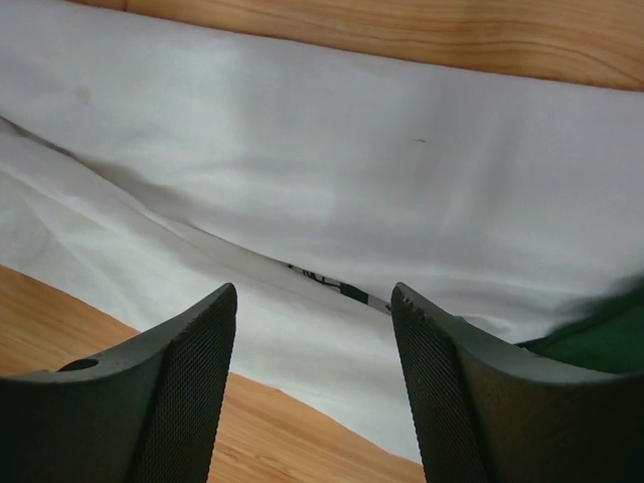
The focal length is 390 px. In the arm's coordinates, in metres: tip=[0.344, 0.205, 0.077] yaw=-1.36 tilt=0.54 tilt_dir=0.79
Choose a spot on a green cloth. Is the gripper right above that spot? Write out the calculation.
Green cloth: pixel (605, 342)
Spot straight below the gripper: (346, 241)
Gap right in the image ~ 0.113 m
Gap up in the image ~ -0.025 m
Image right, in the arm's axes = (cos(yaw), sin(yaw)) = (cos(-1.36), sin(-1.36)) = (0.209, -0.978)
Image up, in the arm's axes = (-sin(yaw), cos(yaw)) = (0.978, 0.209)
Move = gap right * image right + gap up * image up = 0.113 * (0.209, -0.978) + (-0.025) * (0.978, 0.209) = (-0.001, -0.116) m
Target = tip + move = (0.344, 0.205) + (-0.001, -0.116) = (0.343, 0.089) m
Distance to move = sqrt((-0.001)**2 + (-0.116)**2) = 0.116 m
Lined up (within 0.02 m)? 0.116 >= 0.02, so no
